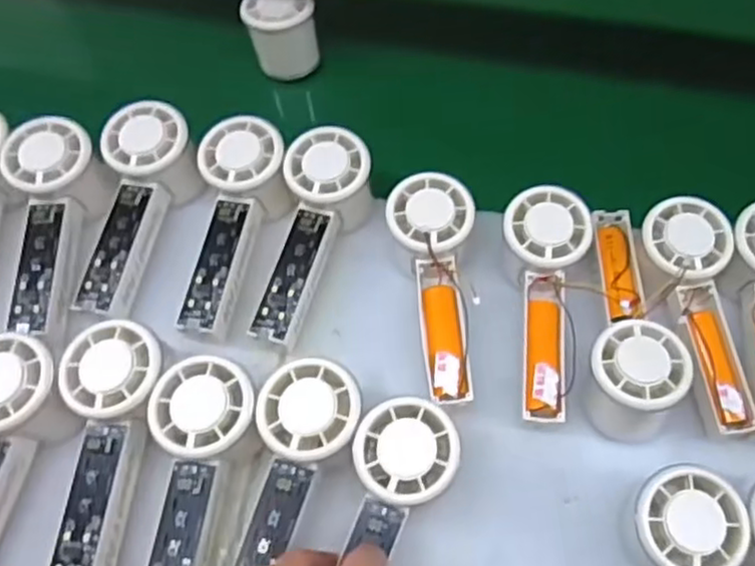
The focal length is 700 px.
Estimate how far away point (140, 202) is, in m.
0.463
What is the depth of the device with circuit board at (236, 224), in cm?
47.9
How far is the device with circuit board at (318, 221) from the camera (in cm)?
48.0
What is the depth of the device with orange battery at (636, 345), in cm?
45.8
